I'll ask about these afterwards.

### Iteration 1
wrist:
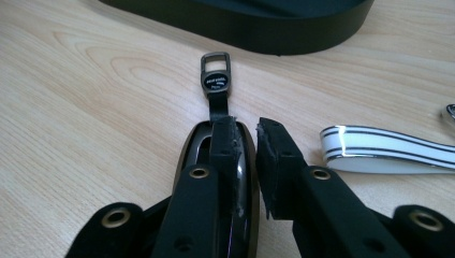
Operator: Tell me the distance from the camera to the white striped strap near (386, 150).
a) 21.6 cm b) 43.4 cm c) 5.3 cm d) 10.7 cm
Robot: d)
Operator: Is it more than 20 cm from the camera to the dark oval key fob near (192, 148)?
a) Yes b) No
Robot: b)

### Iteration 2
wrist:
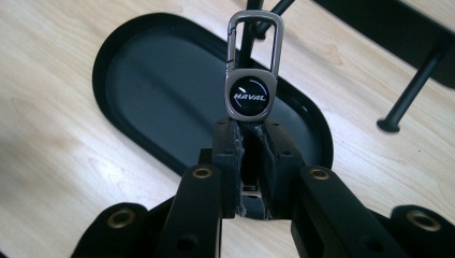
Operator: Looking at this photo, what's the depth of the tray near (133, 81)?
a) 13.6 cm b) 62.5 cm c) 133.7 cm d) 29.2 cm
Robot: d)

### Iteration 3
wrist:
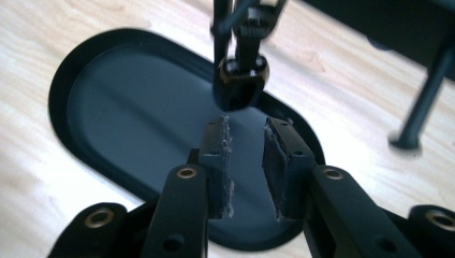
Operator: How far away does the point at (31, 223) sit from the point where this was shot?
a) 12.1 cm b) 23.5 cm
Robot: b)
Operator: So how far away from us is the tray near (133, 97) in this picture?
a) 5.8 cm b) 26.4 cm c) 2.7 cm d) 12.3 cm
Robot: b)
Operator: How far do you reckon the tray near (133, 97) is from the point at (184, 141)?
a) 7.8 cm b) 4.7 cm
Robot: a)

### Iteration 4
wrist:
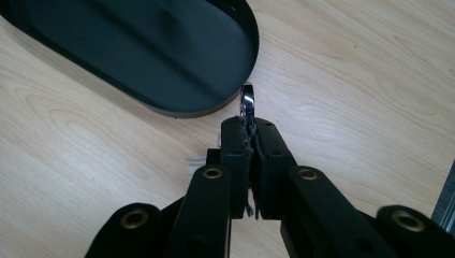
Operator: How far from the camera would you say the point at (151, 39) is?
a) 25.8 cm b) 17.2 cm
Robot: a)
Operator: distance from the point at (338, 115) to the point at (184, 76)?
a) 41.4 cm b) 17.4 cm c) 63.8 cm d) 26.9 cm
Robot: b)
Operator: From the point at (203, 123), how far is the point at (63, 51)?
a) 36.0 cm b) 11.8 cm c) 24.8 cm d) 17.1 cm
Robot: d)
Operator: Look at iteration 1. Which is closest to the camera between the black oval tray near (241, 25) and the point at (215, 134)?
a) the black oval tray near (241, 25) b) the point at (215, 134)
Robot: b)
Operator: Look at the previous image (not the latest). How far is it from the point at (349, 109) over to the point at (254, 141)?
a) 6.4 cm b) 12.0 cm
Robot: b)
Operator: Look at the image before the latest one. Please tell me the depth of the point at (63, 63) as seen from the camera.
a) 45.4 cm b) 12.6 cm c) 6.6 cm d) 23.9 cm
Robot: d)
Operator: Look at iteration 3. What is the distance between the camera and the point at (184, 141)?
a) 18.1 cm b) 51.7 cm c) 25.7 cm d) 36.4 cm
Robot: c)
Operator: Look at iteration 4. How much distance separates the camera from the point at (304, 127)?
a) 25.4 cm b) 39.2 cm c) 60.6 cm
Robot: a)
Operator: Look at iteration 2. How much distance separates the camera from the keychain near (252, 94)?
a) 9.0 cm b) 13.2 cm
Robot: a)
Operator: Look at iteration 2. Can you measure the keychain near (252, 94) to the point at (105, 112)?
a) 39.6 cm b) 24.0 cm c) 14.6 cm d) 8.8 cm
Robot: b)
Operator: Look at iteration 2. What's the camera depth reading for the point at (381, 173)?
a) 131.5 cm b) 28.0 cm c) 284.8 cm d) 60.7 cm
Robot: b)
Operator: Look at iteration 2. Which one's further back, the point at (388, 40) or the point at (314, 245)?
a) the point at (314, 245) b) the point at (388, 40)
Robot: b)
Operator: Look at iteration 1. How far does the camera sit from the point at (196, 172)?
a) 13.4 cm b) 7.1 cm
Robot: b)
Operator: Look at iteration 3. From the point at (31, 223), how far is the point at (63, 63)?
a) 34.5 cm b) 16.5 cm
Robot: b)
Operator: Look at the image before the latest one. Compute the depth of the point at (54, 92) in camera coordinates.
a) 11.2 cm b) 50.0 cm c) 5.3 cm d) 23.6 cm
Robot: d)
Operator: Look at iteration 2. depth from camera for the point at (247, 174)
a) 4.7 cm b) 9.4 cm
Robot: b)
